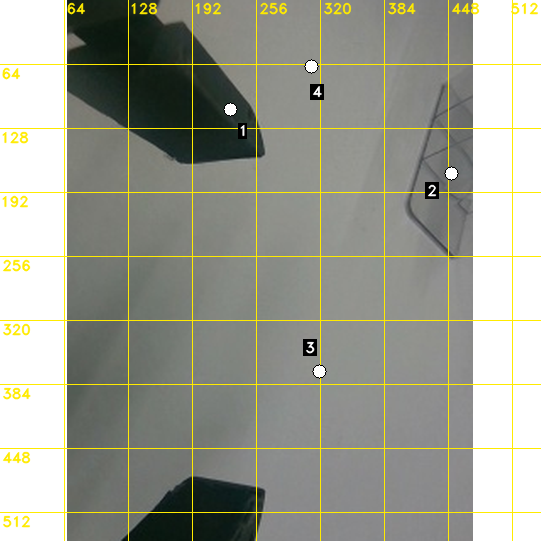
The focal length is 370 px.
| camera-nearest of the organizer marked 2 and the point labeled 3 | The point labeled 3 |
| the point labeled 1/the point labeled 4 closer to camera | The point labeled 1 |
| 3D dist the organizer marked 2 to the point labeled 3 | 19 cm |
